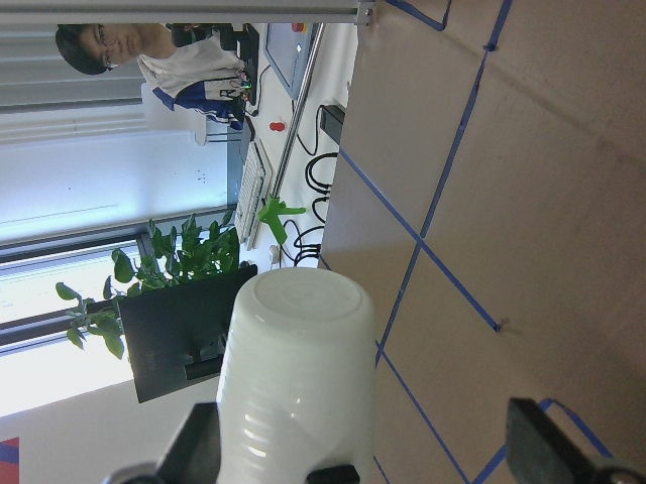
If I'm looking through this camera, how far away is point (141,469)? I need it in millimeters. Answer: 110 mm
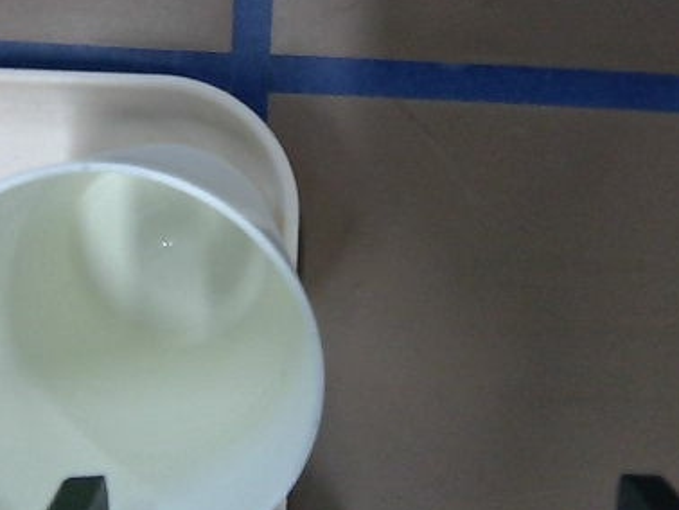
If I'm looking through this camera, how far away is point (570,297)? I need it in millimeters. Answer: 236 mm
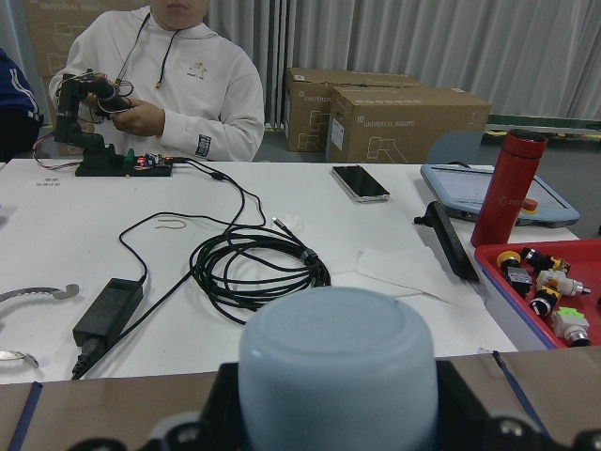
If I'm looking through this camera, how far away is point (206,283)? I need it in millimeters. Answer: 666 mm
